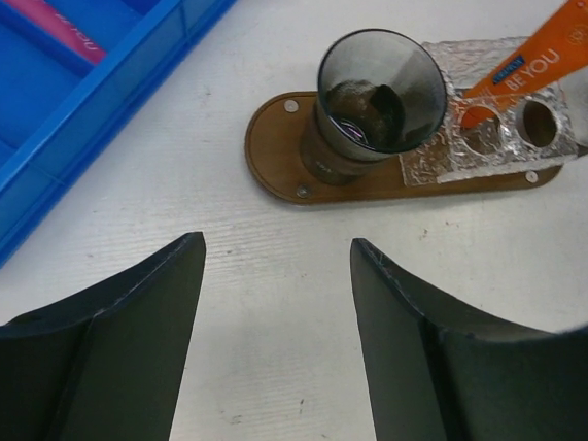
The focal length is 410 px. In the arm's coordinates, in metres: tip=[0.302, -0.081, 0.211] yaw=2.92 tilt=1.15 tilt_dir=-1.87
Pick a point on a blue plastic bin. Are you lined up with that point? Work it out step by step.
Blue plastic bin: at (49, 98)
Spot straight below the gripper: (245, 278)
Gap right in the picture ≈ -0.172 m
Gap up in the picture ≈ 0.147 m
Picture right, in the arm's axes = (cos(yaw), sin(yaw)) = (cos(2.92), sin(2.92)) = (-0.976, 0.220)
Picture up, in the arm's axes = (-sin(yaw), cos(yaw)) = (-0.220, -0.976)
Move = gap right × picture right + gap up × picture up = -0.172 × (-0.976, 0.220) + 0.147 × (-0.220, -0.976) = (0.136, -0.181) m
Goal = tip + move = (0.302, -0.081) + (0.136, -0.181) = (0.438, -0.262) m
Distance to move = √(0.136² + (-0.181)²) = 0.226 m
Lined up (within 0.02 m)? 0.226 ≥ 0.02, so no
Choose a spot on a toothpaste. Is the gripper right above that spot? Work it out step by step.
Toothpaste: at (581, 34)
Spot straight below the gripper: (245, 278)
Gap right in the picture ≈ 0.192 m
Gap up in the picture ≈ 0.141 m
Picture right, in the arm's axes = (cos(yaw), sin(yaw)) = (cos(2.92), sin(2.92)) = (-0.976, 0.220)
Picture up, in the arm's axes = (-sin(yaw), cos(yaw)) = (-0.220, -0.976)
Move = gap right × picture right + gap up × picture up = 0.192 × (-0.976, 0.220) + 0.141 × (-0.220, -0.976) = (-0.218, -0.095) m
Goal = tip + move = (0.302, -0.081) + (-0.218, -0.095) = (0.084, -0.176) m
Distance to move = √((-0.218)² + (-0.095)²) = 0.238 m
Lined up (within 0.02 m)? 0.238 ≥ 0.02, so no
